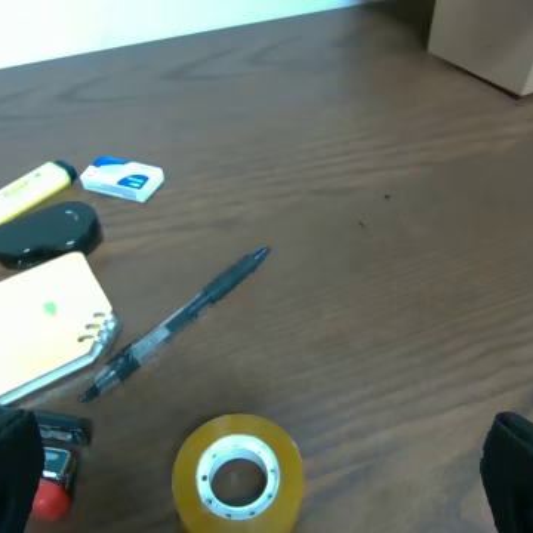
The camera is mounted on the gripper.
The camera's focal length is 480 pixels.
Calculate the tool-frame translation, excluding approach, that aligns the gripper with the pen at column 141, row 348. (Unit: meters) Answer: You'd move 0.064m to the left and 0.083m down.
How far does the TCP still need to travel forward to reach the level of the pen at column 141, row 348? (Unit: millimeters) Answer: It's 145mm.
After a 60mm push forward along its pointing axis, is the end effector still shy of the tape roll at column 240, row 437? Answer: yes
